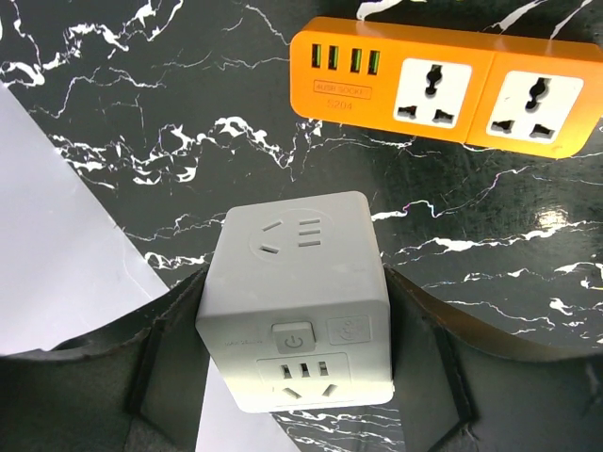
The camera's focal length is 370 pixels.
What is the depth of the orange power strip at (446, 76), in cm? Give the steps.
Actual size ≈ 5.5 cm
Endpoints: (440, 138), (451, 30)
Apparent size = √((451 - 440)² + (138 - 30)²) = 109 px
Distance from the camera = focal length · actual size / apparent size = 370 · 5.5 / 109 = 18.7 cm
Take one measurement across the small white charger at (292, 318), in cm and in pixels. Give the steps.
Actual size ≈ 7.7 cm
Endpoints: (283, 200), (300, 408)
Apparent size = √((300 - 283)² + (408 - 200)²) = 209 px
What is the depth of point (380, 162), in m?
0.262
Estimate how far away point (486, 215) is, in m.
0.262
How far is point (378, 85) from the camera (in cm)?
19.7
